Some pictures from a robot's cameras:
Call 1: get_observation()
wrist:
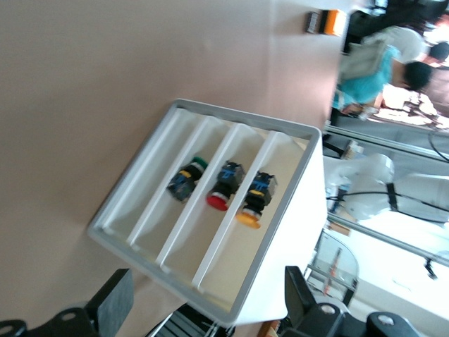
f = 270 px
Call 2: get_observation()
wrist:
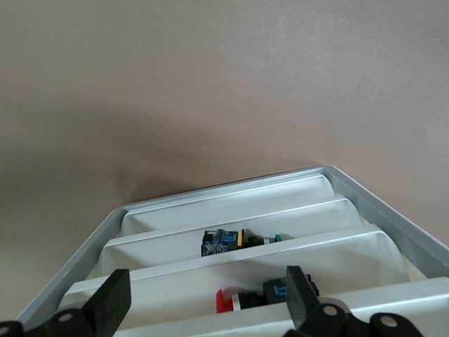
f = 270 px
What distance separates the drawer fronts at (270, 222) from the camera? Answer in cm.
Roughly 27.1 centimeters.

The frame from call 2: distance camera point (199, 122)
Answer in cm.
Approximately 33.0 centimeters.

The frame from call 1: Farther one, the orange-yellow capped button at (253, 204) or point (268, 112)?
That would be point (268, 112).

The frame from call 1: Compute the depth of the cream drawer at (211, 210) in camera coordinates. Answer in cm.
43.5 centimeters.

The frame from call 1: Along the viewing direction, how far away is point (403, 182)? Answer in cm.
I'd say 84.8 centimeters.

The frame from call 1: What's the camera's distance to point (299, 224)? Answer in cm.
Maybe 42.4 centimeters.

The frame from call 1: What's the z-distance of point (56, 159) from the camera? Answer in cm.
Roughly 37.9 centimeters.

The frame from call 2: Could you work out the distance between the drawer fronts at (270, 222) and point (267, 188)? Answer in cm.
approx 7.1 centimeters

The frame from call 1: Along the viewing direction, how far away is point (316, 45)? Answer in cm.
Maybe 104.2 centimeters.

